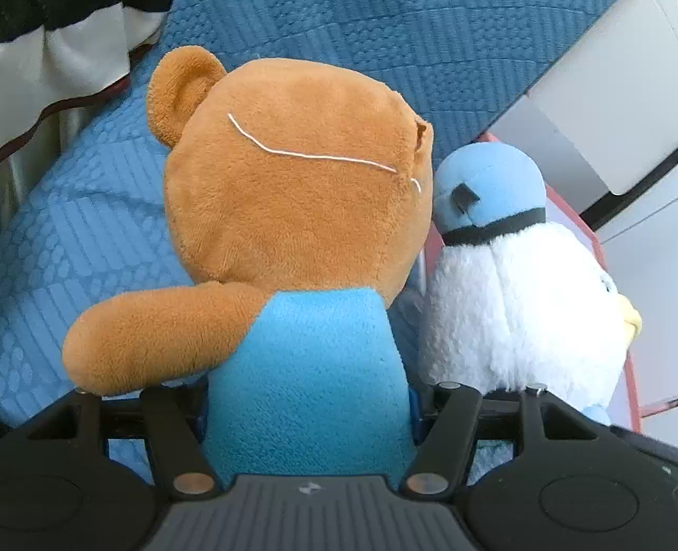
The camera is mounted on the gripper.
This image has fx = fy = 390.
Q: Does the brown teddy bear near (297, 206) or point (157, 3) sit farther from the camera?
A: point (157, 3)
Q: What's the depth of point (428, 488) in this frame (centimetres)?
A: 6.1 cm
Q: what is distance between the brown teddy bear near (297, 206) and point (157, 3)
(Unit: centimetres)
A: 34.6 cm
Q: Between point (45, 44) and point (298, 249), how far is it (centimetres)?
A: 24.6 cm
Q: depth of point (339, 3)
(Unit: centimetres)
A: 31.5 cm
